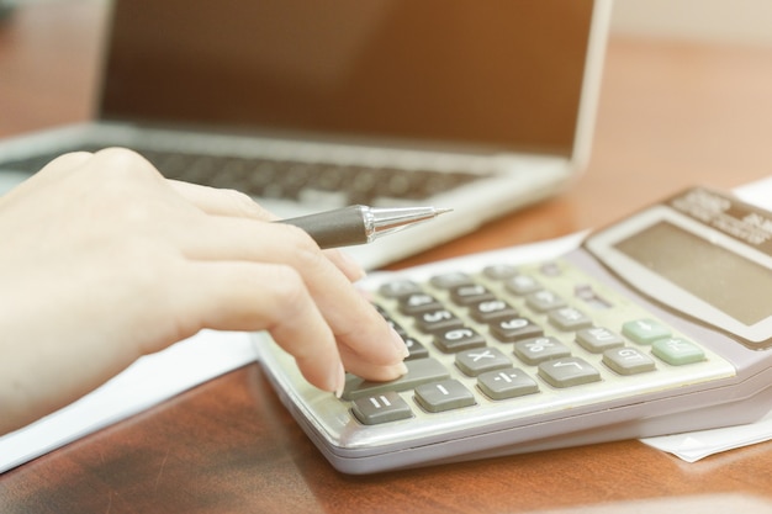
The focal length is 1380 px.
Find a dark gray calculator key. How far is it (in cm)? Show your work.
Location: (397, 385)
Edges: (343, 392), (445, 367)
Size in pixels = sqrt((445 - 343)^2 + (392 - 367)^2) = 105 px
True size ≈ 2.8 cm
Distance = focal length * true size / size in pixels = 1380 * 2.8 / 105 = 36.8 cm
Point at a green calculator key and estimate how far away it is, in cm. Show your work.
Location: (677, 351)
Edges: (651, 346), (704, 355)
Size in pixels = sqrt((704 - 651)^2 + (355 - 346)^2) = 54 px
True size ≈ 1.4 cm
Distance = focal length * true size / size in pixels = 1380 * 1.4 / 54 = 35.8 cm
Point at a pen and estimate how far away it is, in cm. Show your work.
Location: (360, 223)
Edges: (279, 222), (450, 210)
Size in pixels = sqrt((450 - 279)^2 + (222 - 210)^2) = 171 px
True size ≈ 4.6 cm
Distance = focal length * true size / size in pixels = 1380 * 4.6 / 171 = 37.1 cm
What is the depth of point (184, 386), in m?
0.40
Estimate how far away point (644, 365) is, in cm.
36.1
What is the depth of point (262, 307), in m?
0.33
